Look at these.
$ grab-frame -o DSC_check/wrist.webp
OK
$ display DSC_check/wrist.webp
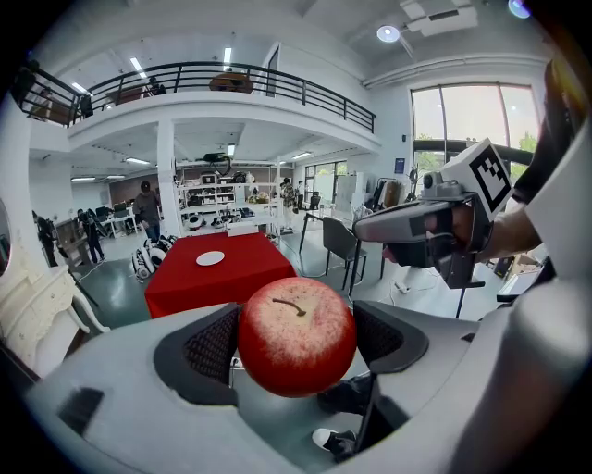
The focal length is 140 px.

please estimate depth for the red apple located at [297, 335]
0.07 m
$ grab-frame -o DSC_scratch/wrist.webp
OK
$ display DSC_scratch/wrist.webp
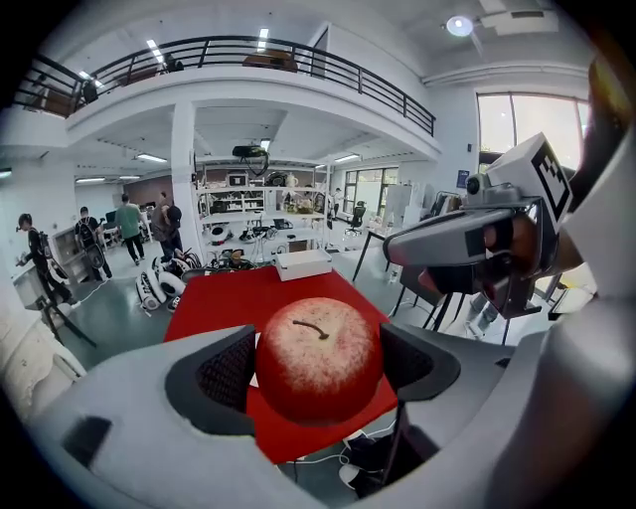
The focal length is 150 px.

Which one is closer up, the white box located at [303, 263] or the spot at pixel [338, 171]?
the white box located at [303, 263]
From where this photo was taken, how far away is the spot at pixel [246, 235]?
2.13 m
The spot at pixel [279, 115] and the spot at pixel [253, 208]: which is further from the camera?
the spot at pixel [253, 208]
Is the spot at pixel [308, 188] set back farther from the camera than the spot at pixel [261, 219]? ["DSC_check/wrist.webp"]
yes
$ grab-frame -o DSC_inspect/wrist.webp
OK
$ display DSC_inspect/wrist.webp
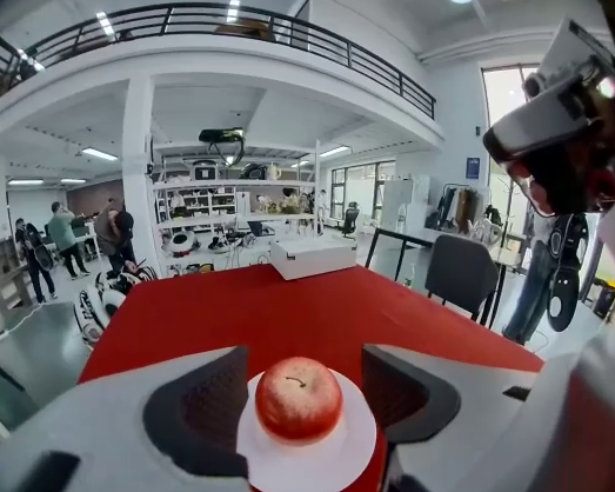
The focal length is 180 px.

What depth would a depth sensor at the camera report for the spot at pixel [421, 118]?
2.77 m
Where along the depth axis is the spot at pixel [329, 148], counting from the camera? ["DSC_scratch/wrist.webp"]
4.28 m
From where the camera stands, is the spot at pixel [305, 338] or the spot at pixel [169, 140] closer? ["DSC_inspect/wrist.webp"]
the spot at pixel [305, 338]
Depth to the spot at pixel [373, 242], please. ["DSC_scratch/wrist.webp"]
3.72 m
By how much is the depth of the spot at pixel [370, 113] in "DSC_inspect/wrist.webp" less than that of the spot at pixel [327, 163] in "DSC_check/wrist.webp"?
3.11 m
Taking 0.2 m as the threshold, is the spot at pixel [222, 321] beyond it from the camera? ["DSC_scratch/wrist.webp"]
yes
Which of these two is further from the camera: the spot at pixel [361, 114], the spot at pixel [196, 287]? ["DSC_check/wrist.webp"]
the spot at pixel [361, 114]
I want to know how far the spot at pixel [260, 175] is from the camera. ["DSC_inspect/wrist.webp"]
2.07 m
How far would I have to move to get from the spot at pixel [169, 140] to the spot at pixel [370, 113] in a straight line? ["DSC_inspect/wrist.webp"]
4.48 m
